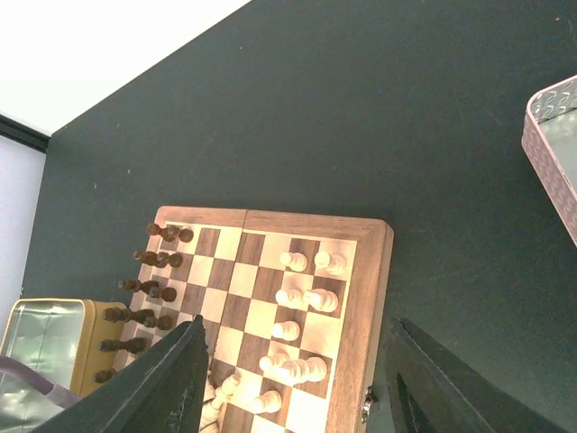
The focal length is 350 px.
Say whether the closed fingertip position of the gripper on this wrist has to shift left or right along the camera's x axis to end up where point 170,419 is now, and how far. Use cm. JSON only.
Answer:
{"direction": "left", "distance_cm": 2.7}

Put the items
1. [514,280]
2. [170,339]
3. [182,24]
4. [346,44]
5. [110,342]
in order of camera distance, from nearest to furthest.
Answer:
[170,339] → [514,280] → [110,342] → [346,44] → [182,24]

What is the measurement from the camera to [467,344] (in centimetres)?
25.2

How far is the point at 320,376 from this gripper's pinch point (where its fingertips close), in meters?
0.195

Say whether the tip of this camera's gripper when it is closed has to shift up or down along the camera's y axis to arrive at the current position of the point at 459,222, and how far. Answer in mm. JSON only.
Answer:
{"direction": "up", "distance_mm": 29}

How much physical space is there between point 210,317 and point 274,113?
0.240 meters

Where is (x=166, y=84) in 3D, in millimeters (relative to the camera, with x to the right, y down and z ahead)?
(-190, -213, 563)

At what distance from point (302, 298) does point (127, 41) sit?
1.797ft

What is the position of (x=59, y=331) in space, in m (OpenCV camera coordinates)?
(-0.329, 0.167, 0.510)

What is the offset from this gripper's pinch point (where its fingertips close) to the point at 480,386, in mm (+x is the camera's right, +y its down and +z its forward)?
(30, -5, -37)

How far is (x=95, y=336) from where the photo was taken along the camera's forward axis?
0.405 meters

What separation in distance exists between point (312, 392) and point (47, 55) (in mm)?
683

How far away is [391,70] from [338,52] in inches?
2.91

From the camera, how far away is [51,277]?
0.569 metres

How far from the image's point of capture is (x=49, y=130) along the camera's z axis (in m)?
0.778

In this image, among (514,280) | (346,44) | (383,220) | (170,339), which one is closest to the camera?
(170,339)

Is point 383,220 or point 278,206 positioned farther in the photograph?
point 278,206

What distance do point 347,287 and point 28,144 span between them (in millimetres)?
807

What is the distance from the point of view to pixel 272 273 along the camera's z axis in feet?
1.062

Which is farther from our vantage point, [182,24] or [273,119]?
[182,24]

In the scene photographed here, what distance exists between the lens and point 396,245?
299 mm

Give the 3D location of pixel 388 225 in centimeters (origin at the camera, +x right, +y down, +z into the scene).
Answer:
(8.4, 0.6, 28.7)

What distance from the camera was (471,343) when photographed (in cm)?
25.1

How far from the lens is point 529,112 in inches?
9.02

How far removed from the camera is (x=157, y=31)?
1.906 feet

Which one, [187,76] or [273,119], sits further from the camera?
[187,76]

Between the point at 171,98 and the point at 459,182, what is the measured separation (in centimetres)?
43.6
